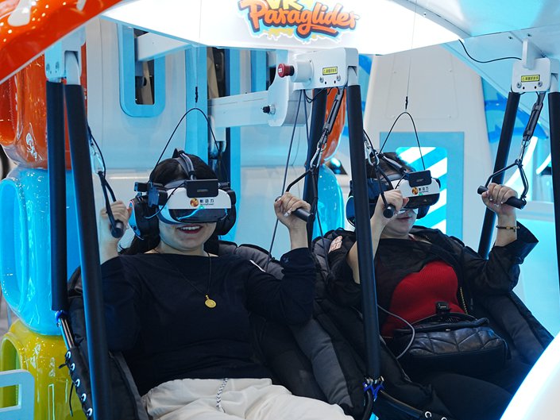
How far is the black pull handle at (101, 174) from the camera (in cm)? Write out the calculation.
Endpoints: (88, 124), (117, 238)
True span ≈ 29.2 cm
Span in the image = √((117 − 88)² + (238 − 124)²) = 118 px
Focal length ≈ 830 px
Depth = focal length × true span / span in the image = 830 × 29.2 / 118 = 205.4 cm
